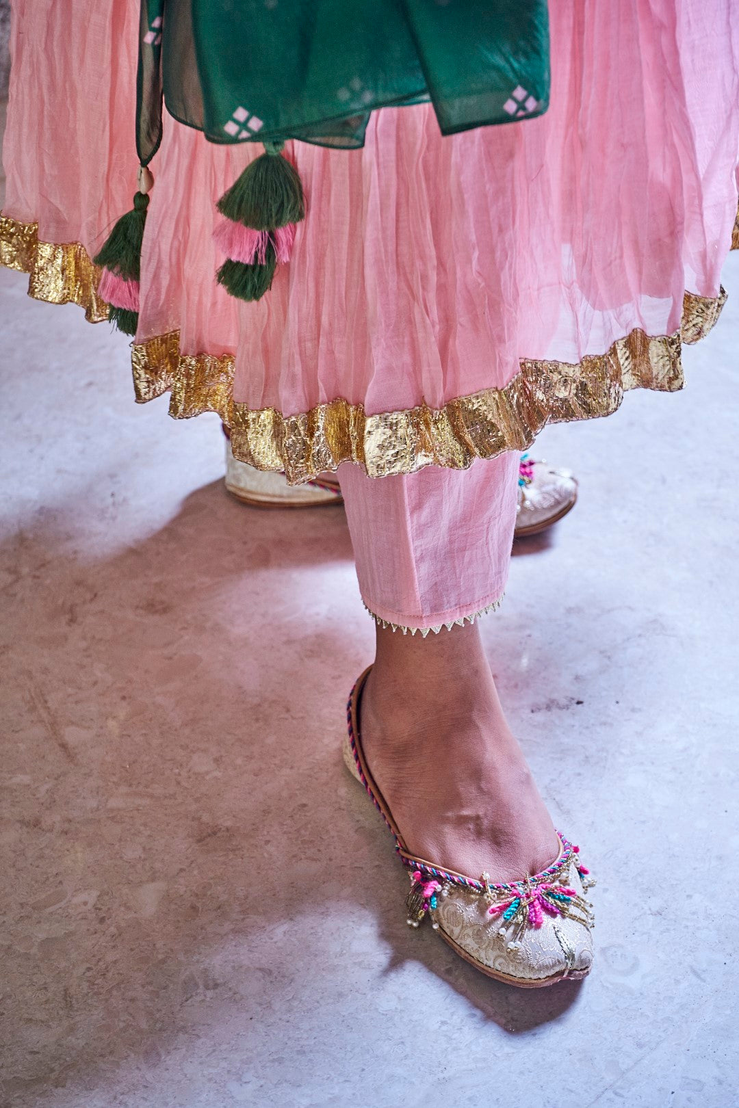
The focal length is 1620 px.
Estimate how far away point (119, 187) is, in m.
0.978
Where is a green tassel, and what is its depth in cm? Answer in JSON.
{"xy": [125, 243], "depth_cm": 93.3}
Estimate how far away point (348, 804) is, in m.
1.192
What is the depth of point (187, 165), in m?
0.919
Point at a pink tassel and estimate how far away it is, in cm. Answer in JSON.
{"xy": [252, 241], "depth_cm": 87.2}
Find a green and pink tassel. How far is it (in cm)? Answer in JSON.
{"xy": [124, 260], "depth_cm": 93.6}
